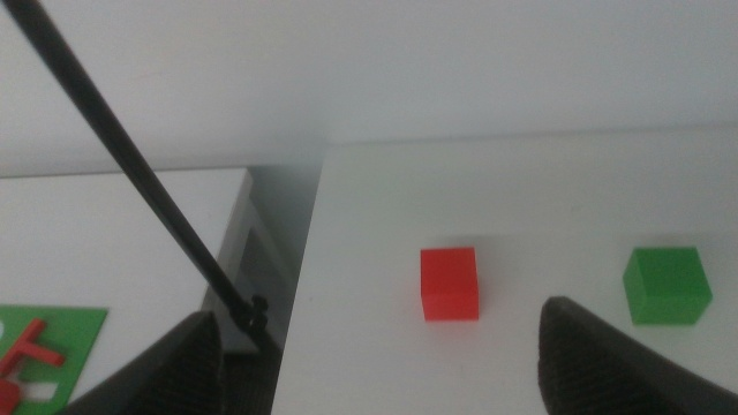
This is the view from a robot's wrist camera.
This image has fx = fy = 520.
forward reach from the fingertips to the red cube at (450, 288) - 28.9 centimeters.
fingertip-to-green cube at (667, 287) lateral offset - Right: 23.3 centimeters.
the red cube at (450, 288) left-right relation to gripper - Right.
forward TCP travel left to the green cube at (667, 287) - 26.1 centimeters.
